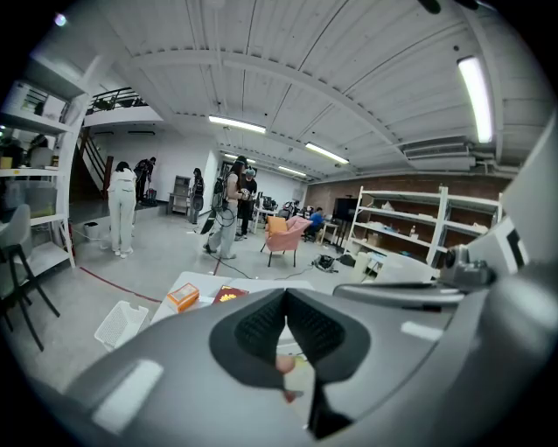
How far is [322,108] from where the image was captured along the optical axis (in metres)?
1.819

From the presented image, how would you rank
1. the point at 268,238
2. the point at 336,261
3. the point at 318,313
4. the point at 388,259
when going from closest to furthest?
1. the point at 318,313
2. the point at 388,259
3. the point at 268,238
4. the point at 336,261

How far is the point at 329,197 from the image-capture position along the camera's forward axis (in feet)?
17.191

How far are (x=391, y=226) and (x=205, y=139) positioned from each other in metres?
5.964

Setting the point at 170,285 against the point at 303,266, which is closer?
the point at 170,285

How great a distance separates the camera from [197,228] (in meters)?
3.004

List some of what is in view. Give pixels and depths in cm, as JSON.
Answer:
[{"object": "pink chair", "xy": [283, 235], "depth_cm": 206.1}]

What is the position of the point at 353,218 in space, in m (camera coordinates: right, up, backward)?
(2.126, 0.147, -3.442)

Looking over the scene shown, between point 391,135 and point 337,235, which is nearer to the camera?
point 391,135

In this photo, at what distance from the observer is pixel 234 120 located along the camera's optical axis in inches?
82.88

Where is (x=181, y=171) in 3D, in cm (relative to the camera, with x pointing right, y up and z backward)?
(-320.0, 170.5, -360.0)

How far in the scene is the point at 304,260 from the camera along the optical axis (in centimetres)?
265.2

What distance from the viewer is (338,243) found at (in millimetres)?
4088

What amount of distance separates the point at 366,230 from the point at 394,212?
1.216m

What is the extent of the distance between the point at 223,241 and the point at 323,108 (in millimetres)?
2812

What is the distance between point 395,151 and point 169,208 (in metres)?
6.411

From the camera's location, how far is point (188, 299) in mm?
527

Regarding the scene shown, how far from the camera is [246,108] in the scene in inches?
86.71
